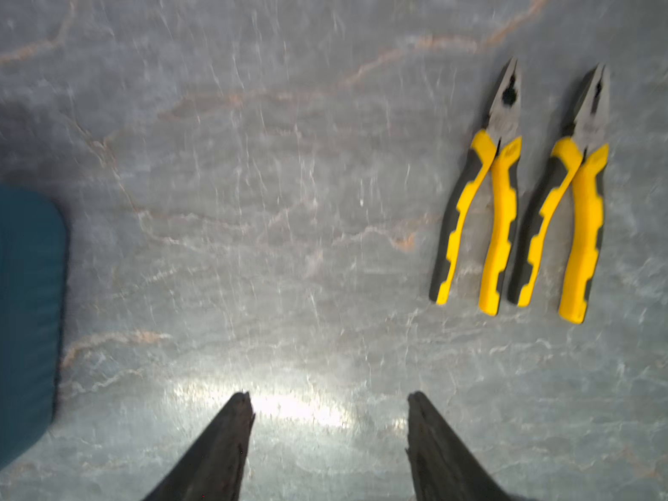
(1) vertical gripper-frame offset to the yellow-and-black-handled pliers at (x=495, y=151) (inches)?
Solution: Just 2.1 inches up.
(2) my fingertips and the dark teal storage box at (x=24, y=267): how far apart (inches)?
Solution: I estimate 10.2 inches.
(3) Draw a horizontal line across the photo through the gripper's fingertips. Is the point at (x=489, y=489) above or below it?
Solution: In the photo, the point at (x=489, y=489) is below the gripper's fingertips.
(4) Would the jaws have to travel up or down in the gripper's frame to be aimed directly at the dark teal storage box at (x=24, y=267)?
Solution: Move down.
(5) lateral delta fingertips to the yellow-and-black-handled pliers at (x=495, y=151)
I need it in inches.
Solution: Estimate: 4.9 inches to the right.
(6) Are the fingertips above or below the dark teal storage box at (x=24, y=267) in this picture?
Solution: The fingertips appear below the dark teal storage box at (x=24, y=267) in the picture.
